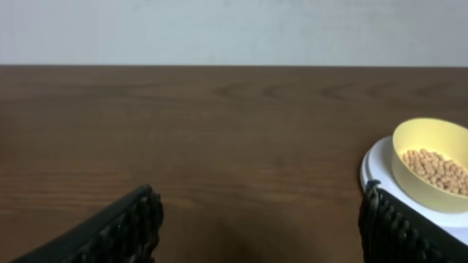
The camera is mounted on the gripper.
<question>How far must I translate sideways so my jaws align with the pale-yellow bowl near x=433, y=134?
(A) 21.7 centimeters left
(B) 21.7 centimeters right</question>
<answer>(B) 21.7 centimeters right</answer>
<question>How far forward is the pale-yellow bowl, measured from the fingertips along where the gripper points?
(A) 24.2 centimeters
(B) 5.5 centimeters
(C) 51.0 centimeters
(D) 11.5 centimeters</question>
<answer>(A) 24.2 centimeters</answer>
